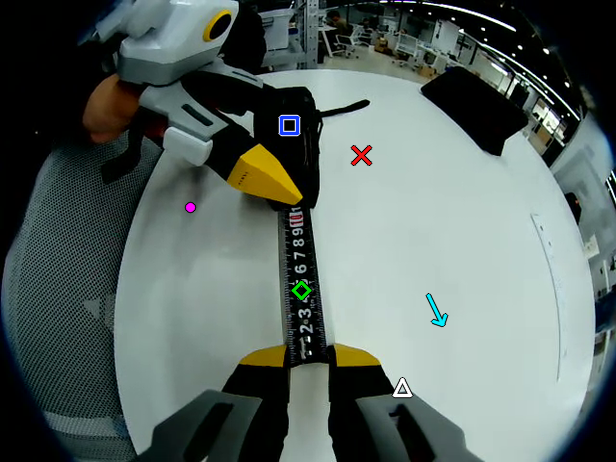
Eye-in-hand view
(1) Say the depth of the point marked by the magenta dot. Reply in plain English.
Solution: It's about 17.8 cm away.
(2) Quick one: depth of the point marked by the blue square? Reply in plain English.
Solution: Roughly 13.7 cm.
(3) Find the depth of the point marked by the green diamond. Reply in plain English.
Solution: About 11.7 cm from the camera.
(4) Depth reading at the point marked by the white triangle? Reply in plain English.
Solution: It's roughly 11.1 cm from the lens.
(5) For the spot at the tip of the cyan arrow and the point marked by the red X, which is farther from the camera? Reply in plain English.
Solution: It's the point marked by the red X.
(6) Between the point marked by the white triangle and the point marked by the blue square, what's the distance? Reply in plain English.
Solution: Looks like 21.4 cm.
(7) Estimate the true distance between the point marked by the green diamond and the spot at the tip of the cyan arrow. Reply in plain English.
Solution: About 11.8 cm apart.
